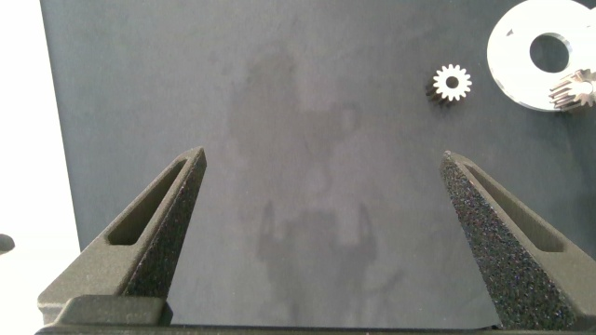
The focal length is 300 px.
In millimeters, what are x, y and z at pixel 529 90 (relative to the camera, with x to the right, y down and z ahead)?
(270, -89, 349)

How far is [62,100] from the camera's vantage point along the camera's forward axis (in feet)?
1.230

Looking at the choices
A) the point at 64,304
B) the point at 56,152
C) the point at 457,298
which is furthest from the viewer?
the point at 56,152

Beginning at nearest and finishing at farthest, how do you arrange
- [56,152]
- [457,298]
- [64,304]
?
1. [64,304]
2. [457,298]
3. [56,152]

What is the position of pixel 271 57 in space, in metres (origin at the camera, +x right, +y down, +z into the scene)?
(-0.032, -0.136, 0.372)

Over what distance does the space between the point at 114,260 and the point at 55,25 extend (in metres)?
0.462

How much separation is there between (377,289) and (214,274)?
0.614 feet

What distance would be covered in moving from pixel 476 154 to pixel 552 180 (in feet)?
0.297

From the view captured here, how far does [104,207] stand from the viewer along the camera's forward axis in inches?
14.13

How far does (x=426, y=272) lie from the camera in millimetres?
341

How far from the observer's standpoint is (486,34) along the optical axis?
1.198 feet

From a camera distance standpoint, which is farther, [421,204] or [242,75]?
[242,75]

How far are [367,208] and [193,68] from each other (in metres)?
0.272

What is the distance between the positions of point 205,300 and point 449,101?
0.359 meters

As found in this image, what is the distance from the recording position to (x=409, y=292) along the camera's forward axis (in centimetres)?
33.9

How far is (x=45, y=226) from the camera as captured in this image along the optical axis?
0.359 meters

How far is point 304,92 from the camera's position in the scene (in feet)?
1.201

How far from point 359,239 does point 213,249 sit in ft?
0.558

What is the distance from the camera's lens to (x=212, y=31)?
1.239 ft

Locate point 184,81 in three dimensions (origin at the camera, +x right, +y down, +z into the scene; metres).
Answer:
(-0.140, -0.106, 0.372)

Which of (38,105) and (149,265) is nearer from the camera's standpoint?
(149,265)

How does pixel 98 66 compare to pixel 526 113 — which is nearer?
pixel 526 113

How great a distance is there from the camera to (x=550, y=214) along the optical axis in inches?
13.45
